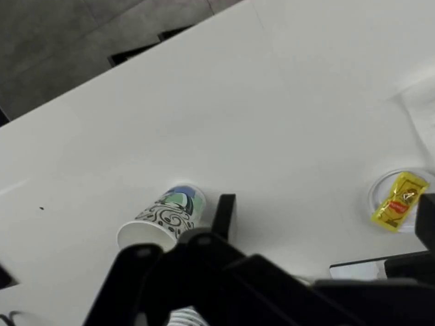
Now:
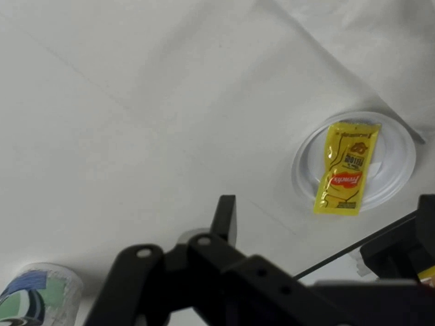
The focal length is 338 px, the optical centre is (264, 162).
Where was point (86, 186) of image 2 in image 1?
[252, 150]
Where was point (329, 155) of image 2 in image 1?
[393, 189]
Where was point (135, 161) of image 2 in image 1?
[287, 148]
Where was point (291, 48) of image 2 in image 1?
[400, 124]
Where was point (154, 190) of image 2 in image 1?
[285, 168]
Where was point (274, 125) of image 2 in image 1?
[371, 159]
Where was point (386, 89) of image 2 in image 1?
out of view
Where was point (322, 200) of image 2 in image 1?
[379, 214]
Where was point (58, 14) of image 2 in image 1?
[301, 67]
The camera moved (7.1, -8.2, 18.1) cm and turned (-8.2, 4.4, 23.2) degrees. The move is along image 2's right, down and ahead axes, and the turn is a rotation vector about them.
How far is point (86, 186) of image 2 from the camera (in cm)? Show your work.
In image 1: (252, 150)
Lens distortion: small
Corrected for the turn = (252, 150) rotated by (8.2, -4.4, -23.2) degrees = (213, 113)
Parallax in x = 213 − 86 = 127 px
Pixels from centre = 213 − 264 = -51 px
Depth = (focal length × move right − pixels from centre × move ahead) ÷ parallax = (338 × 7.1 − (-51) × 18.1) ÷ 127 = (2399.8 − (-923.1)) ÷ 127 = 3322.9 ÷ 127 = 26.2 cm
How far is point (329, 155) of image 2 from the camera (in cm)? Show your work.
In image 1: (393, 189)
Lens distortion: small
Corrected for the turn = (393, 189) rotated by (8.2, -4.4, -23.2) degrees = (356, 95)
Parallax in y = 95 − 155 = -60 px
Pixels from centre = 95 − 162 = -67 px
Depth = (focal length × move down − pixels from centre × move ahead) ÷ parallax = (338 × (-8.2) − (-67) × 18.1) ÷ (-60) = (-2771.6 − (-1212.7)) ÷ (-60) = -1558.9 ÷ (-60) = 26.0 cm
